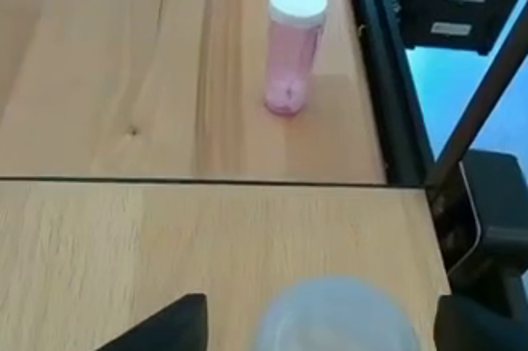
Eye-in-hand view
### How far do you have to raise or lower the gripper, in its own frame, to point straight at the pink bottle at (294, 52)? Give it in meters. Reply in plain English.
The gripper's vertical error to the pink bottle at (294, 52), expressed in its own frame, is 0.05 m up.

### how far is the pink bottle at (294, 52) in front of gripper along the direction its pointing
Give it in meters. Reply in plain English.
The along-axis distance from the fingertips to the pink bottle at (294, 52) works out to 0.17 m.

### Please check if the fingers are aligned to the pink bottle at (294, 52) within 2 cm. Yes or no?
no

